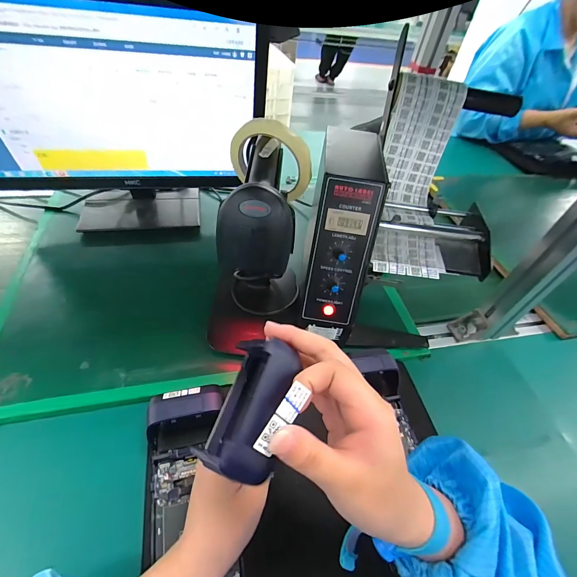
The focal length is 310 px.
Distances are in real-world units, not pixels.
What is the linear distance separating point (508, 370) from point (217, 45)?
0.623 metres

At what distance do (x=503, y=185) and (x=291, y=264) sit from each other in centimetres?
112.7

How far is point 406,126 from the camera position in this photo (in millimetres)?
394

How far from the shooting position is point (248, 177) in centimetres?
30.6

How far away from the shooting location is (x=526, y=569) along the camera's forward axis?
0.712ft

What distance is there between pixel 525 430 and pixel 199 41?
695 mm

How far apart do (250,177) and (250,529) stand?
11.76 inches

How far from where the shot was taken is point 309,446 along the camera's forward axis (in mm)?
152

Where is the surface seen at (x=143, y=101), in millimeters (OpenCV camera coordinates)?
(-205, -264, 443)

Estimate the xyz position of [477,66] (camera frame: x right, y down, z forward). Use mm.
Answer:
(607, -712, 1006)

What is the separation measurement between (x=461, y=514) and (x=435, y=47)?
0.712 metres

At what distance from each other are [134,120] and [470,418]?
70.3 centimetres

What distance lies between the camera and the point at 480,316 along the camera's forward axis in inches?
19.66

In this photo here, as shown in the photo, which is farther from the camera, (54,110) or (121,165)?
(121,165)

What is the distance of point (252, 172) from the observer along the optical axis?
1.017ft

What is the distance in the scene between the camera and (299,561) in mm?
305

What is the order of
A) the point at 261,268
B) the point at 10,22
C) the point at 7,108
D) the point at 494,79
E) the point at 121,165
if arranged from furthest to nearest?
the point at 494,79 → the point at 121,165 → the point at 7,108 → the point at 10,22 → the point at 261,268

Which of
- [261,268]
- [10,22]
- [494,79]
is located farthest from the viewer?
[494,79]

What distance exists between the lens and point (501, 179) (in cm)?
118.1

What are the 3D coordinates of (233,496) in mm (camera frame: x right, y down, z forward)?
(-41, 155, 233)

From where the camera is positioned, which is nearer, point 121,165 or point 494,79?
point 121,165

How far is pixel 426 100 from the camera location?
0.383 metres

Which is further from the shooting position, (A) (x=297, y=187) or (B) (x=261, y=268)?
(A) (x=297, y=187)
